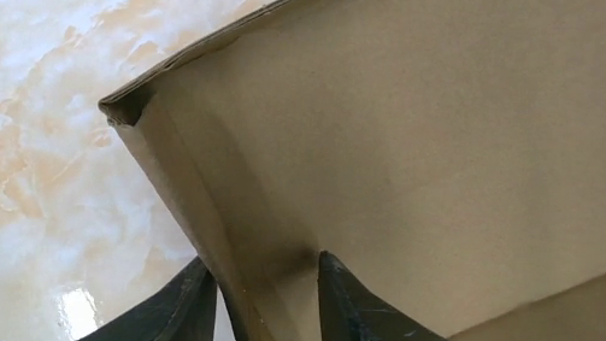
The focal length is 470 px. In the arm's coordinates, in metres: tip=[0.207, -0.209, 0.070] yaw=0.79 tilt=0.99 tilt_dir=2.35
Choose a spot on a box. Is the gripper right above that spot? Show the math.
Box: at (424, 117)
Where the gripper would land: (267, 265)
Error right in the picture ≈ 0.053 m
Error up in the picture ≈ 0.049 m
Picture right, in the arm's axes = (cos(yaw), sin(yaw)) = (cos(0.79), sin(0.79)) = (0.704, 0.710)
Picture up, in the arm's axes = (-sin(yaw), cos(yaw)) = (-0.710, 0.704)
Move = error right · picture right + error up · picture up = 0.053 · (0.704, 0.710) + 0.049 · (-0.710, 0.704) = (0.003, 0.072) m
Target = tip + move = (0.207, -0.209) + (0.003, 0.072) = (0.210, -0.137) m
Length of the move = √(0.003² + 0.072²) = 0.072 m
Lined up (within 0.02 m)? 0.072 ≥ 0.02, so no
